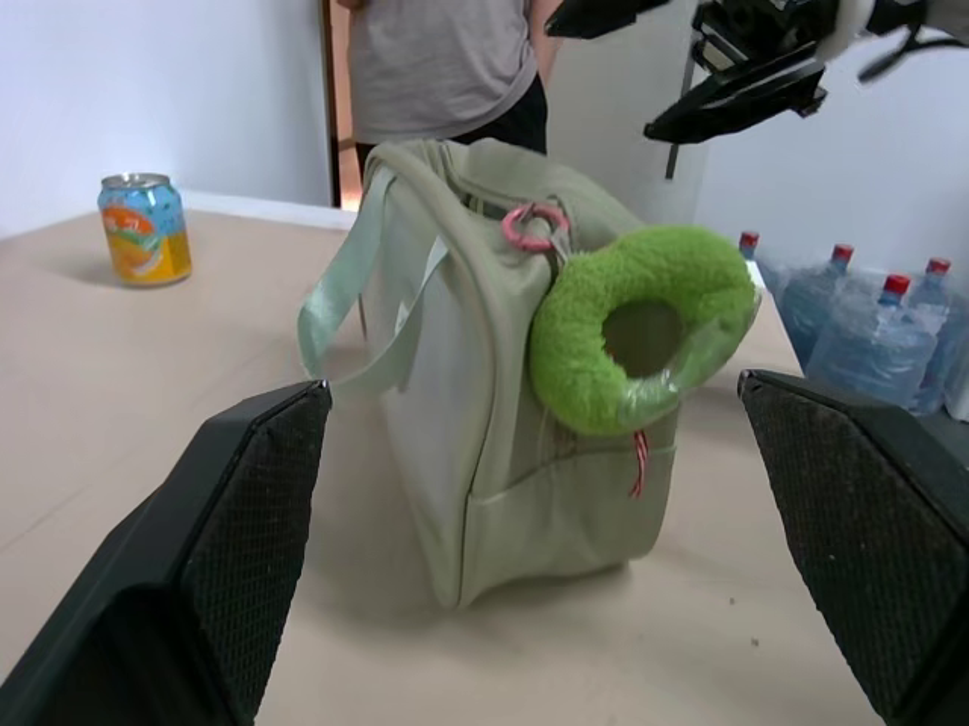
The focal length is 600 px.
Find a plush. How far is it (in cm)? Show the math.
Location: (685, 268)
Edge pixels: (544, 401), (727, 240)
Size in pixels = √((727 − 544)² + (401 − 240)²) = 244 px
Actual size ≈ 8.3 cm
Distance from the camera = focal length × actual size ÷ size in pixels = 600 × 8.3 ÷ 244 = 20.4 cm
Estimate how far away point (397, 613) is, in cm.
24.7
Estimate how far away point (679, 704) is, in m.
0.217
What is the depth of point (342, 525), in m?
0.290
